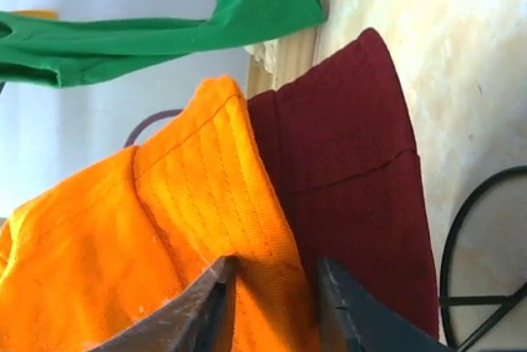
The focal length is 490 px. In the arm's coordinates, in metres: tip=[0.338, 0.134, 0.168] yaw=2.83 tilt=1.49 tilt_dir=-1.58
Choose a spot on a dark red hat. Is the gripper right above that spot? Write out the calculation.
Dark red hat: pixel (354, 177)
Going straight down, the gripper lands at: (277, 260)
Gap right in the image ~ 0.011 m
Gap up in the image ~ 0.026 m
Image right, in the arm's axes = (cos(yaw), sin(yaw)) = (cos(2.83), sin(2.83)) = (-0.952, 0.307)
Image up, in the arm's axes = (-sin(yaw), cos(yaw)) = (-0.307, -0.952)
Move = gap right * image right + gap up * image up = 0.011 * (-0.952, 0.307) + 0.026 * (-0.307, -0.952) = (-0.018, -0.021) m
New position = tip + move = (0.338, 0.134) + (-0.018, -0.021) = (0.320, 0.113) m
Length of the move = sqrt((-0.018)**2 + (-0.021)**2) = 0.028 m
Lined up (within 0.02 m)? 0.028 >= 0.02, so no
